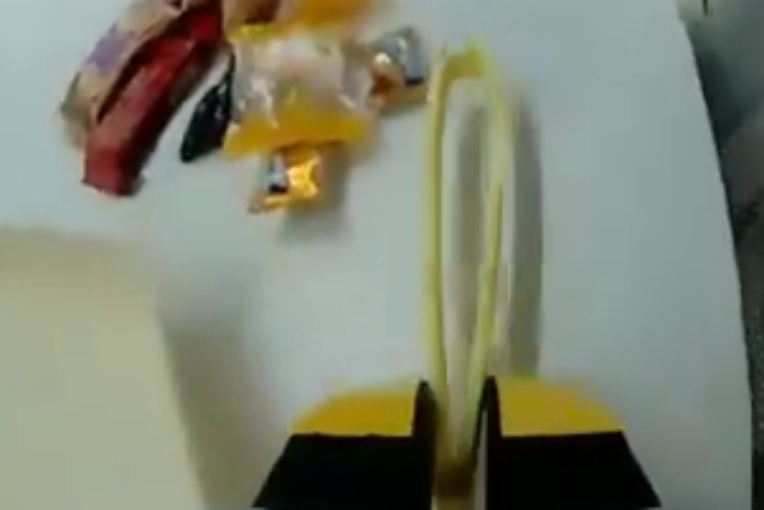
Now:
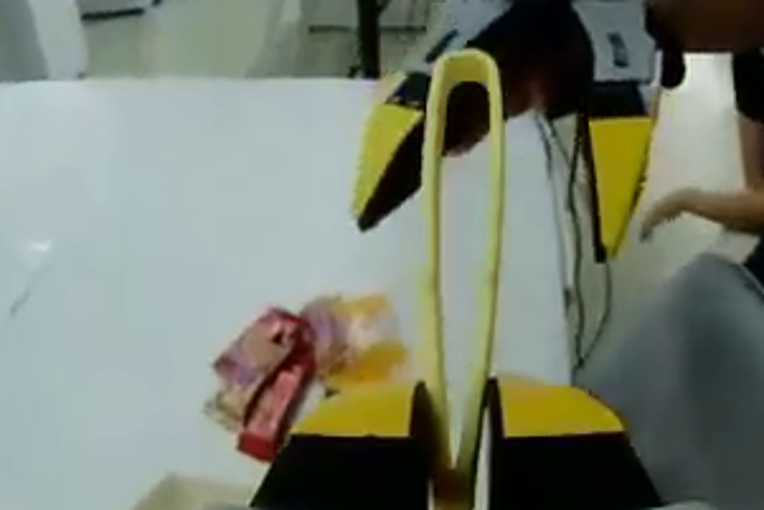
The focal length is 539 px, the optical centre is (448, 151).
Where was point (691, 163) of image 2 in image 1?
out of view
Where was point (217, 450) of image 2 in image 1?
[58, 186]
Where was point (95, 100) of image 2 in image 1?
out of view
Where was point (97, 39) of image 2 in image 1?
out of view
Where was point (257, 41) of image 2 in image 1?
out of view
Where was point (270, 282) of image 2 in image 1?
out of view
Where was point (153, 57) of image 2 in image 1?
out of view
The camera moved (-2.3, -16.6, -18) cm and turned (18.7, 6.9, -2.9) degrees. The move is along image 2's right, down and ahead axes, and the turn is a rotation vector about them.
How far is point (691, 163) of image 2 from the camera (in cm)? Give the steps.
Same point in image 1: out of view, so can't triangulate
Estimated depth ≈ 198.5 cm
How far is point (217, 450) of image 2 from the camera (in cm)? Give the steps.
Same point in image 1: (58, 186)
Lens distortion: too large to triangulate
Estimated depth ≈ 34.2 cm
